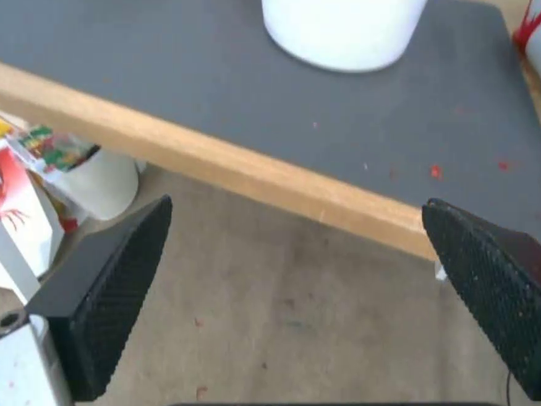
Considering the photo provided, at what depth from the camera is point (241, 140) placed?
10.73 inches

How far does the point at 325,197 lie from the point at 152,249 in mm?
162

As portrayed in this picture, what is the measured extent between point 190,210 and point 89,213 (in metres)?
0.36

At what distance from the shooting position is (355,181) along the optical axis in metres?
0.25

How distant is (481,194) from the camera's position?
0.25 m

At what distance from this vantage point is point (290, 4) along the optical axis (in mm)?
316

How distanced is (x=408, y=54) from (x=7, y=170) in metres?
1.22

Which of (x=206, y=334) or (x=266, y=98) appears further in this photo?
(x=206, y=334)

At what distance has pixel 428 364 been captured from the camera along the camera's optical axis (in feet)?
3.08

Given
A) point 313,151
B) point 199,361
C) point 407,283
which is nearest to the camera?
point 313,151

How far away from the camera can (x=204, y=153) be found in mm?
262

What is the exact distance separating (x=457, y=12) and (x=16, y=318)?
0.58m

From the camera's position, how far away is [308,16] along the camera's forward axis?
1.022 ft

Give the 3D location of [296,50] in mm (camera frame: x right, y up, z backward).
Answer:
(30, 131, -346)

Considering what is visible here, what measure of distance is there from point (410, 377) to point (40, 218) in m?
1.26

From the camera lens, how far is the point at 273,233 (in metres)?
1.15

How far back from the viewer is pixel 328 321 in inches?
38.83

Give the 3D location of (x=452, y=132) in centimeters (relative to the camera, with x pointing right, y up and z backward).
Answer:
(17.8, 5.2, -29.3)

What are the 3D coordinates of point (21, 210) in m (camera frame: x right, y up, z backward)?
(-0.838, -0.020, -1.004)

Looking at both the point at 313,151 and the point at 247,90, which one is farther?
the point at 247,90

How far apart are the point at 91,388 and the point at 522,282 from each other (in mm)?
109

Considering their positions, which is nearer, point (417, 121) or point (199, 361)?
point (417, 121)

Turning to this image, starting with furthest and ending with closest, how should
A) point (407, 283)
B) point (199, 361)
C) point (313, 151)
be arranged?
point (407, 283) > point (199, 361) > point (313, 151)
